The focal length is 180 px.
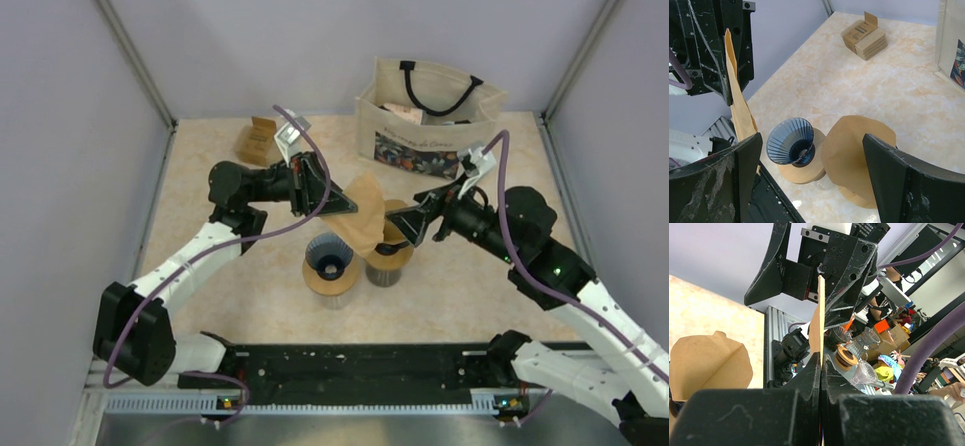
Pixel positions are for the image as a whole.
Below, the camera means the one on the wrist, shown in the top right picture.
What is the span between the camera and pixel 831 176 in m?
0.235

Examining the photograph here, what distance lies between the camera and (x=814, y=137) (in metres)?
0.379

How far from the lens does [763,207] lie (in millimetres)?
499

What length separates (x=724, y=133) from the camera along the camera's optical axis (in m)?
0.742

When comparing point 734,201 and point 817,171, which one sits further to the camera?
point 817,171

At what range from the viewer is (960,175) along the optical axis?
7.0cm

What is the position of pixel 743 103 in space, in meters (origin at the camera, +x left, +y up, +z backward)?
(0.069, 0.009, -0.169)

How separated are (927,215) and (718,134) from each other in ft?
2.704

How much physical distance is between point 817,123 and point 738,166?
48.0 cm

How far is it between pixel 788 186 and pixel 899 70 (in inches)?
18.79

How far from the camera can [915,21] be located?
24.89 inches

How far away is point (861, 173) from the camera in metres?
0.269

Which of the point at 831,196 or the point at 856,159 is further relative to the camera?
the point at 831,196

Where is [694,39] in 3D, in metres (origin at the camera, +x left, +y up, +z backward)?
(0.142, 0.084, -0.207)

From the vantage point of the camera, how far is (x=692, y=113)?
727 mm

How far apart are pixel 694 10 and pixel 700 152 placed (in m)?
0.386

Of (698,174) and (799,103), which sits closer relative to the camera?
(698,174)
